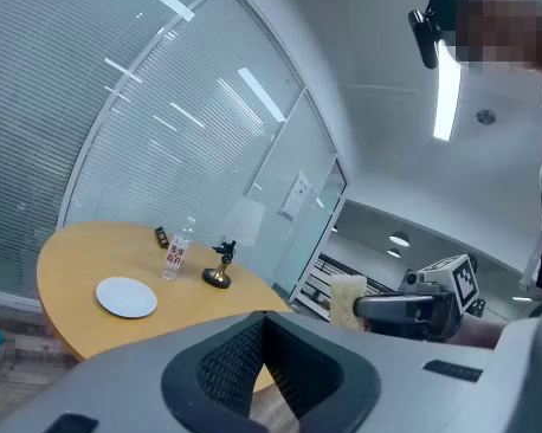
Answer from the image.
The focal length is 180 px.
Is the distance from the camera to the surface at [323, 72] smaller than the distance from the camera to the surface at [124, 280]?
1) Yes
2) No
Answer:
2
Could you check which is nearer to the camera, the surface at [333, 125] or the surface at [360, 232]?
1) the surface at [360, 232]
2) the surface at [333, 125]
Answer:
2
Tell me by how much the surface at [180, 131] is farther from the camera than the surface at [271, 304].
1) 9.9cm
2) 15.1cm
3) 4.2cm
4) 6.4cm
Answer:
2
